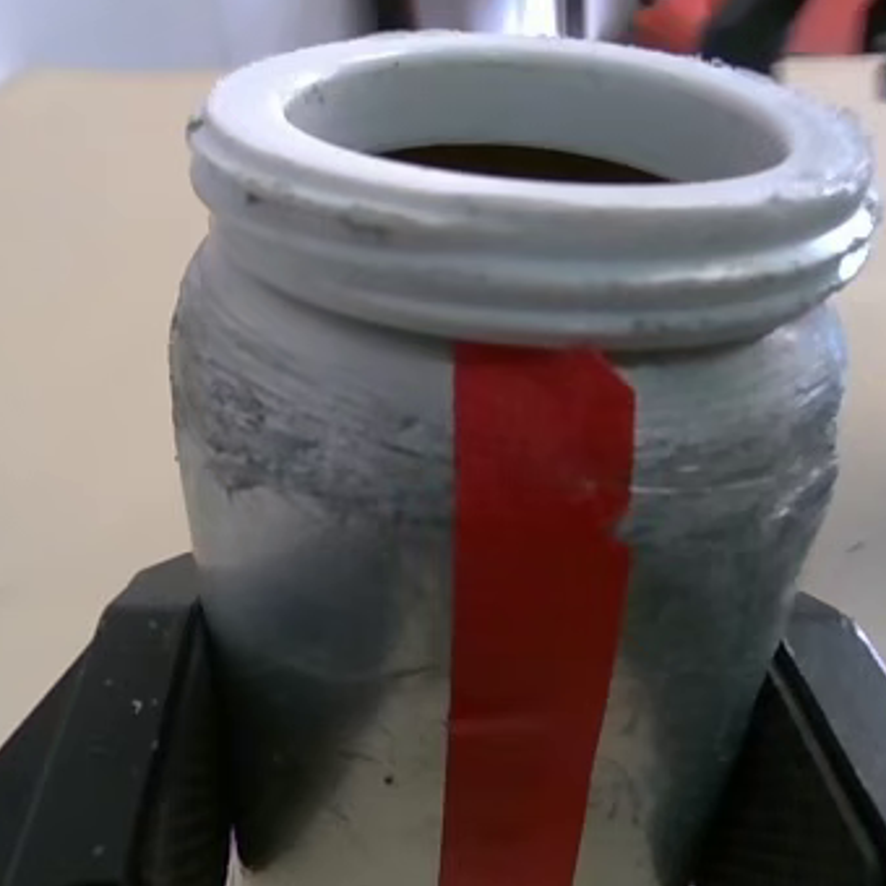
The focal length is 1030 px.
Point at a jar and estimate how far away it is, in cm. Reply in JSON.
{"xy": [509, 355], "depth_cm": 5.6}
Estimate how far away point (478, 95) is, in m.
0.074
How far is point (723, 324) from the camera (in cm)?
5.6
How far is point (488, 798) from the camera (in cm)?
6.7
